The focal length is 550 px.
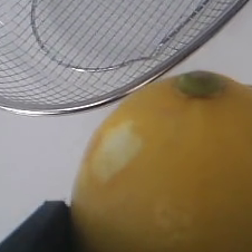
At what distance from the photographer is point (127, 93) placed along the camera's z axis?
0.306 m

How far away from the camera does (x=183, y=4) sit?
37.9cm

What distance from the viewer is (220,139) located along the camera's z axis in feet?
0.331

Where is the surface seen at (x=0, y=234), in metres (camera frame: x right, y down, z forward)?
(-0.077, 0.067, 0.361)

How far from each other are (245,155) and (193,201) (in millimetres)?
13

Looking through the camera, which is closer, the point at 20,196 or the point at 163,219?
the point at 163,219

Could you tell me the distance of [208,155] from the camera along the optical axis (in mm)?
99

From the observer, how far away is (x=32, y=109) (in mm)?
312

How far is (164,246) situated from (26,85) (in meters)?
0.305

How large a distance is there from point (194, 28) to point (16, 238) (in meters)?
0.285

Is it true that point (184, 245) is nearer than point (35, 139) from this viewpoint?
Yes

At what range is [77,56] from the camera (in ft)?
1.273

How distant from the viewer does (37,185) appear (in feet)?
1.197

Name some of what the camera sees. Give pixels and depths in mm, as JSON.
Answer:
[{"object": "lemon", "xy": [195, 219], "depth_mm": 97}]

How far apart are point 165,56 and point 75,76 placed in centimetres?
6.5

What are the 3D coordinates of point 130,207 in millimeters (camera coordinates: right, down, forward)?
(1, 15, 101)

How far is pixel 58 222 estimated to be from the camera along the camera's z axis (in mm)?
109
